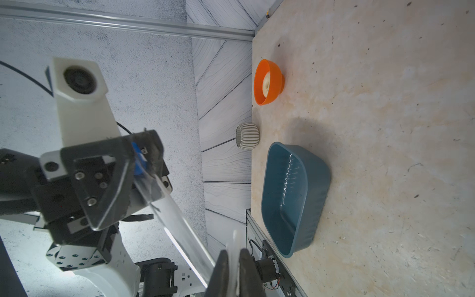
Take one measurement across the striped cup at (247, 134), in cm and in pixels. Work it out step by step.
True size ≈ 9.1 cm
Edges: (247, 123), (247, 149)
Size in pixels = 149 - 123 = 26 px
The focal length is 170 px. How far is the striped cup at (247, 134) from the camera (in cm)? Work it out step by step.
Distance = focal length * true size / size in pixels = 170 * 9.1 / 26 = 59.5 cm
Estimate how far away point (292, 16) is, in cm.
39.6
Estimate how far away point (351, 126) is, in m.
0.27
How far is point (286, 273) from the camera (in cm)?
49.7
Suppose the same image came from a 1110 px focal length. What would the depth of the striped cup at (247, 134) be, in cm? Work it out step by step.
Distance = focal length * true size / size in pixels = 1110 * 9.1 / 26 = 388.5 cm
